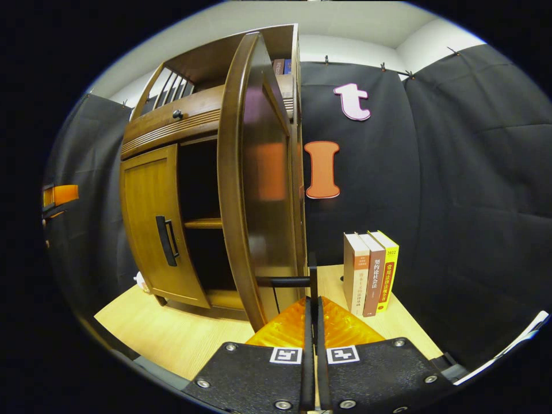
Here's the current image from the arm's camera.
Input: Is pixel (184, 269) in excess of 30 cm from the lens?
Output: Yes
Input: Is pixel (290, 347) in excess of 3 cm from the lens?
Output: Yes
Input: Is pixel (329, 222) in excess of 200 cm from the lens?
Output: No
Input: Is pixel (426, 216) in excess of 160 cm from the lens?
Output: No
